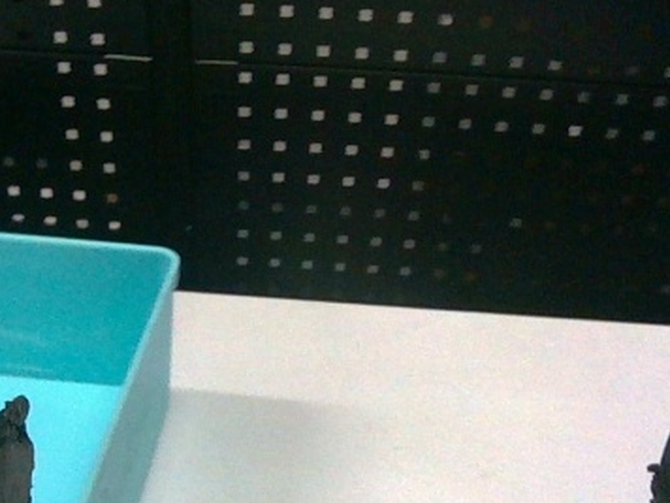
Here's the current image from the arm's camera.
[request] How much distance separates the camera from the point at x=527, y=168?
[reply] 79.6 centimeters
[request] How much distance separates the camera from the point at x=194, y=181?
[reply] 80.1 centimeters
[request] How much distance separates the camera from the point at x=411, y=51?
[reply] 73.0 centimeters
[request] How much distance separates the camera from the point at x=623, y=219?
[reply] 82.7 centimeters
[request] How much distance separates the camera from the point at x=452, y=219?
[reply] 82.3 centimeters
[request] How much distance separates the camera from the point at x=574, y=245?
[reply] 84.2 centimeters
